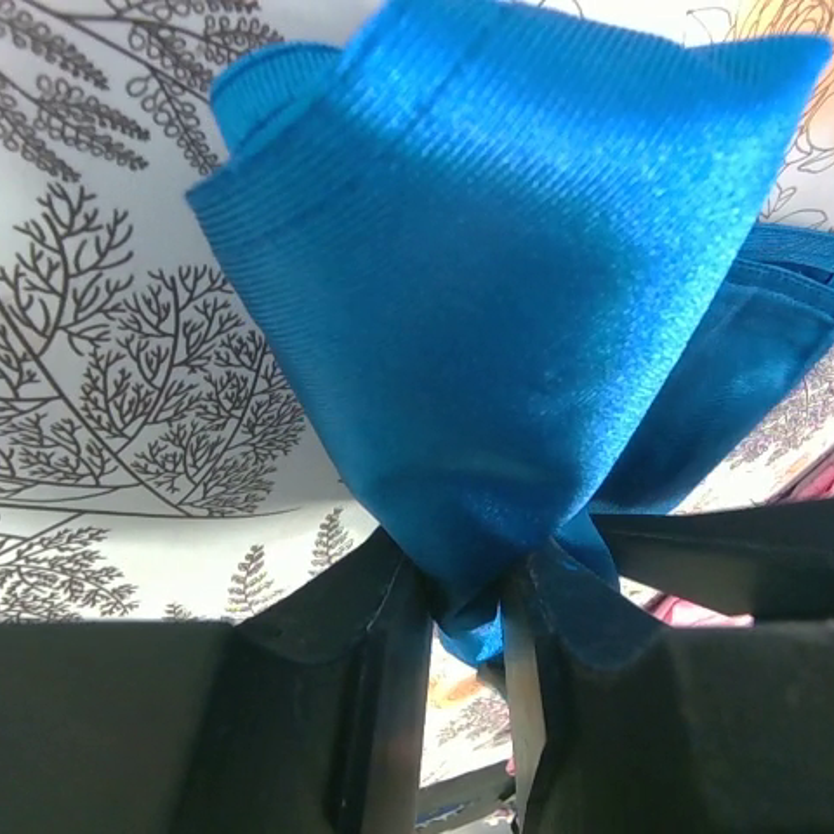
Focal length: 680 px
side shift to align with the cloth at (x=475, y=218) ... right by 2 mm
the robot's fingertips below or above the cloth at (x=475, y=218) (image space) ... below
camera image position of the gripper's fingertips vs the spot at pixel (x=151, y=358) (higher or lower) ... lower
